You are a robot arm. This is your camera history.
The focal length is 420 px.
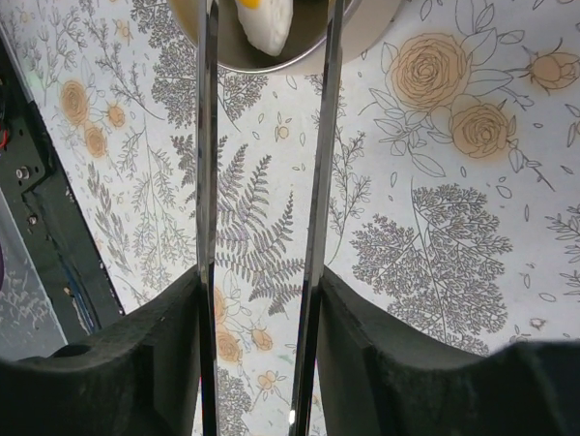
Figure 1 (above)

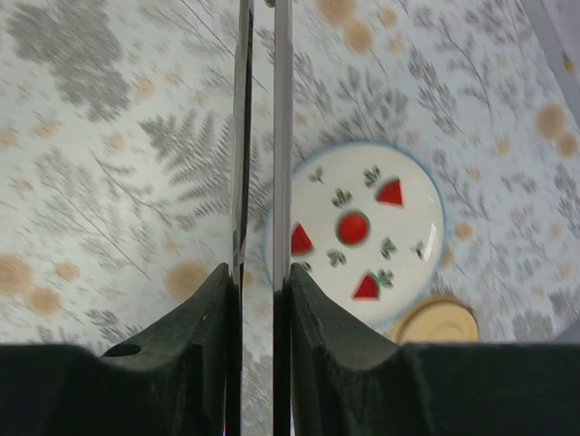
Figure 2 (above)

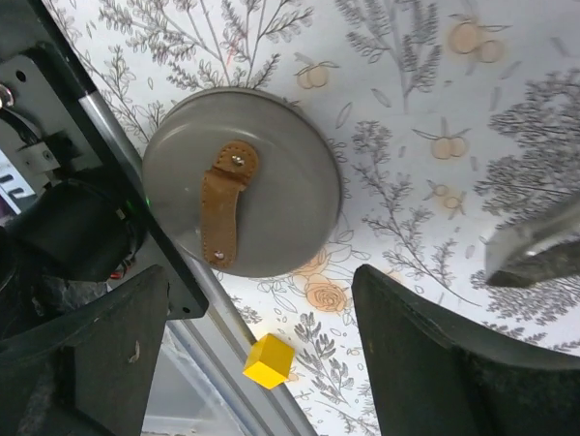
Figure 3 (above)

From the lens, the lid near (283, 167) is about 19.5 centimetres away.
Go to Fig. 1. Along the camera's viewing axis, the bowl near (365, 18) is 19.3 centimetres out.
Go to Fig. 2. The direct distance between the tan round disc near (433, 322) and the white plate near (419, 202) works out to 14.6 centimetres.
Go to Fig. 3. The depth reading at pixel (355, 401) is 33.9 centimetres.
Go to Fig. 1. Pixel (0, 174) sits 44.7 centimetres from the camera.
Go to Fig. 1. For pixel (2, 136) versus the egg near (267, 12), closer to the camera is the egg near (267, 12).
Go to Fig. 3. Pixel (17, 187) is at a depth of 28.1 centimetres.
